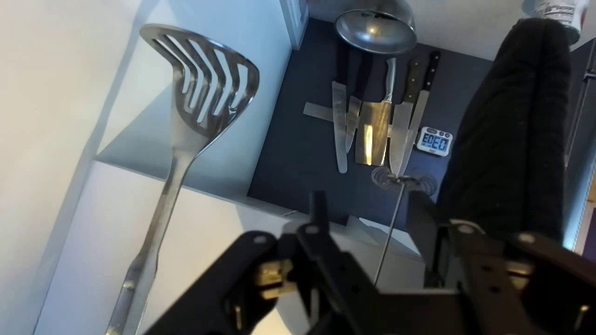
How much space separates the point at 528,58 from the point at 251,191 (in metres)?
0.777

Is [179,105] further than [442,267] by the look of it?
Yes

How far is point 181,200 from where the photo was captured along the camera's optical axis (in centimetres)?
30.6

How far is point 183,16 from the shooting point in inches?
15.66

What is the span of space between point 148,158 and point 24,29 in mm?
198

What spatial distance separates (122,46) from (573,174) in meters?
1.086

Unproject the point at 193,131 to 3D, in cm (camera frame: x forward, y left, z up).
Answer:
(26.5, 8.4, 2.9)

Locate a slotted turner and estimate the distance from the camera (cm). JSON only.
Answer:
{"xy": [183, 148], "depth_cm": 25.9}

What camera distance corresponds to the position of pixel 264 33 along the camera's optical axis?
2.290 ft

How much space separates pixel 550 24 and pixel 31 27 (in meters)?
0.359

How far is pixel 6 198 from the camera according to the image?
0.810 ft

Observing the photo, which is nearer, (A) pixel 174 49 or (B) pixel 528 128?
(B) pixel 528 128

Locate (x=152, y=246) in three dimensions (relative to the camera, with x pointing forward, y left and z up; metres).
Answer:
(0.236, 0.102, -0.054)

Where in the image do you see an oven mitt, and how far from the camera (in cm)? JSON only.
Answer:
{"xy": [512, 139], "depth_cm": 21.0}

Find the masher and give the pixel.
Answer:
(390,226)

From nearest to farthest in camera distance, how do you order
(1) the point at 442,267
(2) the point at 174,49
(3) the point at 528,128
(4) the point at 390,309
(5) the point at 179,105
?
(4) the point at 390,309, (1) the point at 442,267, (3) the point at 528,128, (2) the point at 174,49, (5) the point at 179,105

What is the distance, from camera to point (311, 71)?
96.5cm

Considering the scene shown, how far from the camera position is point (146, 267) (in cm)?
23.2

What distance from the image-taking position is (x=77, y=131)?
11.53 inches

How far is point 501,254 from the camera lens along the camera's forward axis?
11.6 cm
